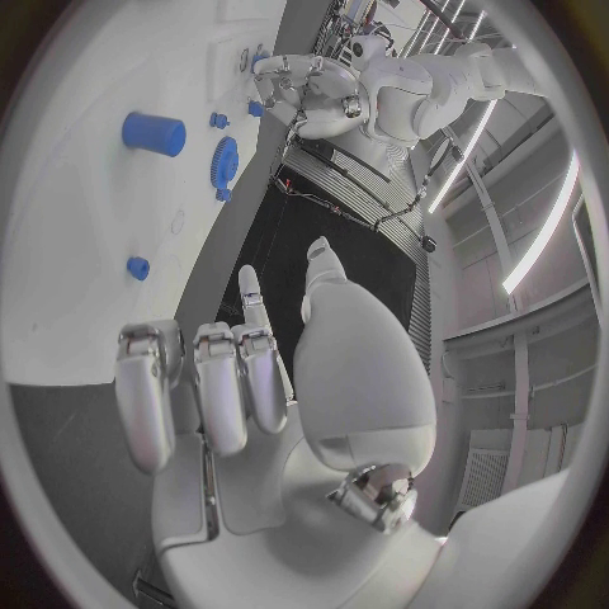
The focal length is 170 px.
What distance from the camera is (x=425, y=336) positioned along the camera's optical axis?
1432mm

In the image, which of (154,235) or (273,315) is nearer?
(154,235)

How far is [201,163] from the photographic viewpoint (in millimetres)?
149

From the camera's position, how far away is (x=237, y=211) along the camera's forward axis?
382 millimetres

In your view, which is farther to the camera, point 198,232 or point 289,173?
point 289,173

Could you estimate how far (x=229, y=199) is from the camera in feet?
0.76

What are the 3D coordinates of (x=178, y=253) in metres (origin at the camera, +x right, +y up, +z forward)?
(-0.148, 0.051, 0.175)

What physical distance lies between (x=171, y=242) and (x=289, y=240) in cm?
84.3

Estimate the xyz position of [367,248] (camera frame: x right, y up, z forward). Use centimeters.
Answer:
(47.9, 32.2, 112.1)

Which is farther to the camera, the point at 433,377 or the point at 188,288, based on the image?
the point at 433,377

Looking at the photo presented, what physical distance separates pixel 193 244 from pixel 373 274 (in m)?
1.14

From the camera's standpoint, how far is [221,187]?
20.6 centimetres

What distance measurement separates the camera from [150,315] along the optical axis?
0.15 metres

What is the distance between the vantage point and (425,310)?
58.05 inches

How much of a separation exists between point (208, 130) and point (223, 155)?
4.0cm

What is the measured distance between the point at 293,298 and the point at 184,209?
791 millimetres

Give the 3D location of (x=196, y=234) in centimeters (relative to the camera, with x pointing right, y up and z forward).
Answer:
(-14.3, 7.9, 20.4)

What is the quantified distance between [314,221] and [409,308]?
0.96 metres

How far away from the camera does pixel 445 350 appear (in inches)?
61.06

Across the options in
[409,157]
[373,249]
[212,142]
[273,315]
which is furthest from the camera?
[409,157]

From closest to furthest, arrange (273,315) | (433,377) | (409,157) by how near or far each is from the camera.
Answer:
(273,315) < (433,377) < (409,157)

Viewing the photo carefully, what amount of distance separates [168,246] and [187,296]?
11.0 centimetres

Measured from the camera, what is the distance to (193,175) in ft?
0.48
